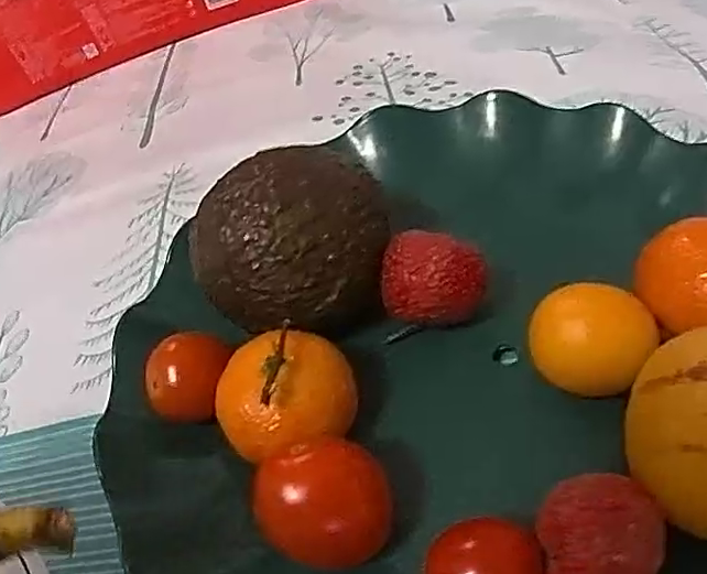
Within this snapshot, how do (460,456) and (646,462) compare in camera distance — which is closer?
(646,462)

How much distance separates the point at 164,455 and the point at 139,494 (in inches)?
0.59

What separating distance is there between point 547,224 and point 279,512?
142 mm

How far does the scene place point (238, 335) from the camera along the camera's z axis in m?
0.220

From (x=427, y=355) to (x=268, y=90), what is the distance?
0.223m

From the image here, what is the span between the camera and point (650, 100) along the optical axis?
29.9 cm

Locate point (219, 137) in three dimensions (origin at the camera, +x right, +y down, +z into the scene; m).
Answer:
(-0.069, -0.081, 0.346)

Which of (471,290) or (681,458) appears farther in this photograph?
(471,290)

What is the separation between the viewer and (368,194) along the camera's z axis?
8.07 inches

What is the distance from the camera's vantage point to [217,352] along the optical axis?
20.0 cm

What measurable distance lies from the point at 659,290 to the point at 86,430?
0.196 meters

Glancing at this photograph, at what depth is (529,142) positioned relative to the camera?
256mm

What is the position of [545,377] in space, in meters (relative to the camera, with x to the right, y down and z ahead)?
(0.053, 0.023, 0.179)

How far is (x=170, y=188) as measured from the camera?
1.058ft

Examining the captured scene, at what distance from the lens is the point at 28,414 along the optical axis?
242 millimetres

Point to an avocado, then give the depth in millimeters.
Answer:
(294, 244), 190 millimeters

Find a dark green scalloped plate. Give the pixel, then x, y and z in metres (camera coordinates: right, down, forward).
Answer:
(597, 161), at (0.091, -0.052, 0.244)

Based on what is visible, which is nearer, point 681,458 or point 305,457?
point 681,458

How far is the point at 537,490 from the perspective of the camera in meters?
0.167
